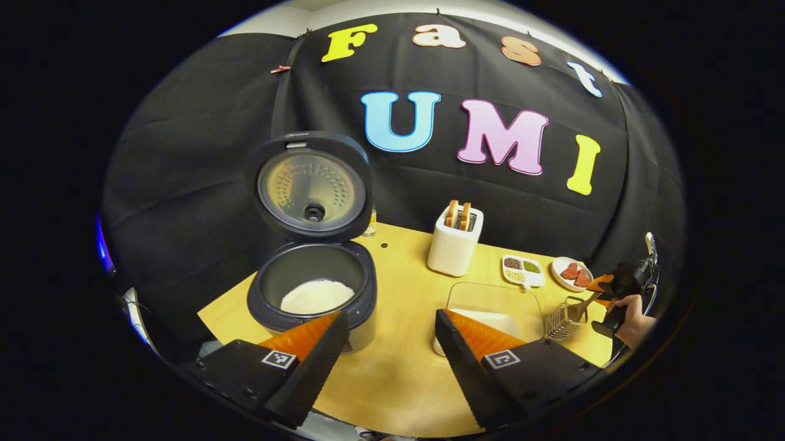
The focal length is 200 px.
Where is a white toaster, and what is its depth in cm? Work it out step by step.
Position in the image: (455, 242)
Edges: (433, 233), (475, 245)
Span in the image = √((475 − 433)² + (245 − 233)²) = 44 px
Real span ≈ 11.5 cm
Depth = focal length × real span / span in the image = 200 × 11.5 / 44 = 52.3 cm
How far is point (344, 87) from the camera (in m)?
0.675
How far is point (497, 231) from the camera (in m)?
0.743
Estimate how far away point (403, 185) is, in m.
0.794
